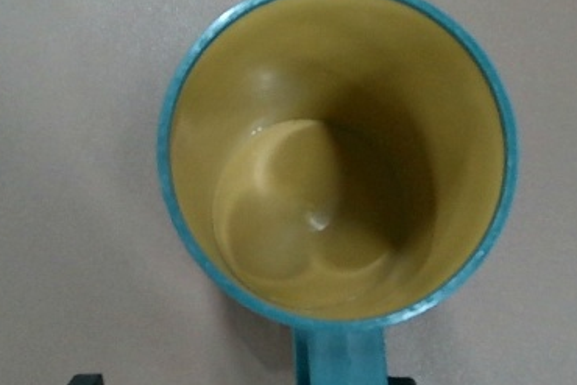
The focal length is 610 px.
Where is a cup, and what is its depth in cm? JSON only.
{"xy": [340, 151], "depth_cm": 22.8}
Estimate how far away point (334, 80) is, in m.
0.19
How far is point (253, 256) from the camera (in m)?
0.22
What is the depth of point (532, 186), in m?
0.23
